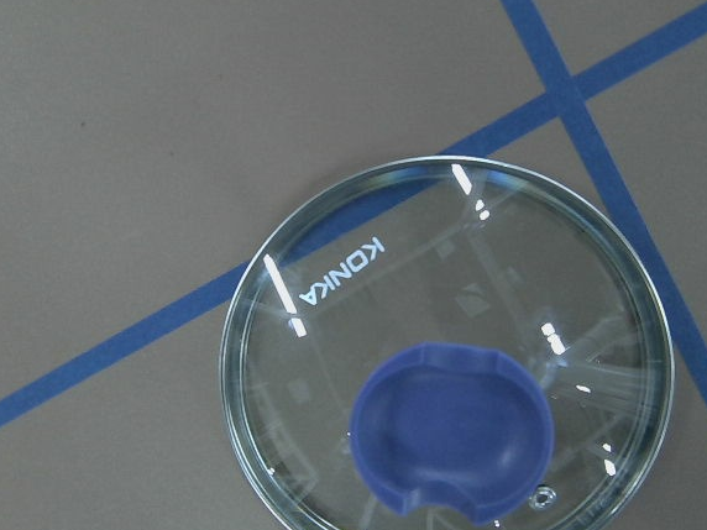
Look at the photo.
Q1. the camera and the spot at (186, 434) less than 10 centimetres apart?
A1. no

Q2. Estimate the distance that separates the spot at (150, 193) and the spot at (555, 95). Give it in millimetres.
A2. I'd say 163 millimetres.

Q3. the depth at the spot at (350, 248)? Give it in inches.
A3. The depth is 9.0 inches.

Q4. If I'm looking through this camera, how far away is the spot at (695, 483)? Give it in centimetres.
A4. It's about 23.1 centimetres away.

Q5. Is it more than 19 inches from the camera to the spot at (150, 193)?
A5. no

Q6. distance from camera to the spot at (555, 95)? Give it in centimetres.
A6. About 21.4 centimetres.

